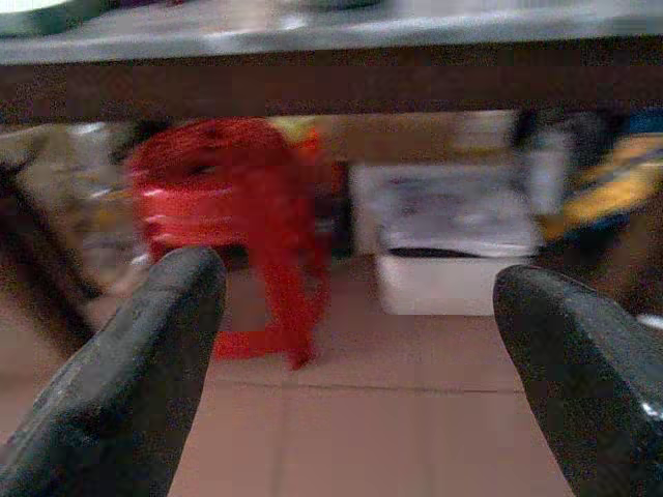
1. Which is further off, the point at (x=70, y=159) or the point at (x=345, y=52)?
the point at (x=70, y=159)
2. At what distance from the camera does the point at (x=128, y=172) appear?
roughly 31.3 inches
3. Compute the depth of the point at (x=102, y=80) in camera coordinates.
roughly 16.9 inches
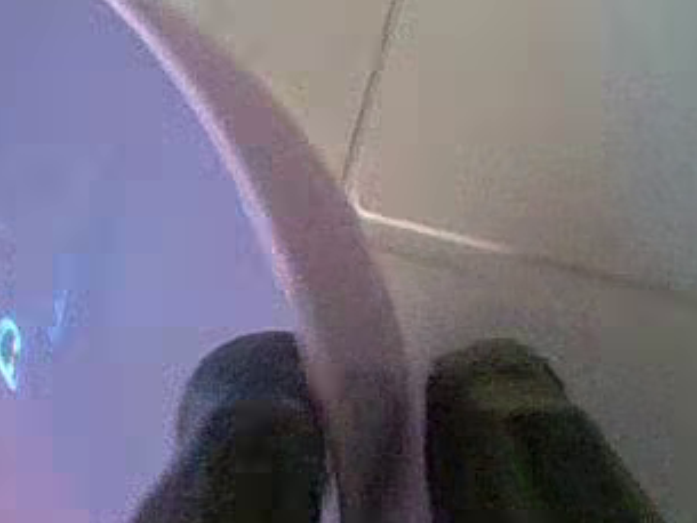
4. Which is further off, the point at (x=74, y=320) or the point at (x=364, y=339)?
the point at (x=74, y=320)
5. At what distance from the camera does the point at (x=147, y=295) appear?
roughly 6.0 inches
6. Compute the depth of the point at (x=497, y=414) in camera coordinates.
roughly 3.1 inches
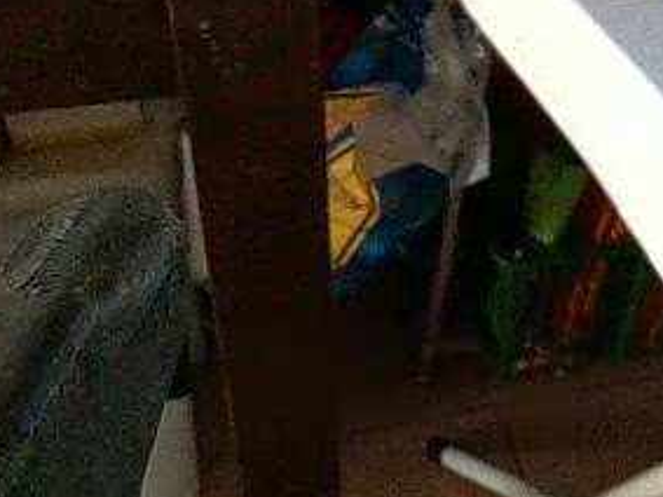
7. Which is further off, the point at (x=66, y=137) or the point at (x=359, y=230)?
the point at (x=66, y=137)
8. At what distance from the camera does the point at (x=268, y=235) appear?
roughly 18.7 inches
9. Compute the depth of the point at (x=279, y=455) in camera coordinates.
roughly 23.4 inches
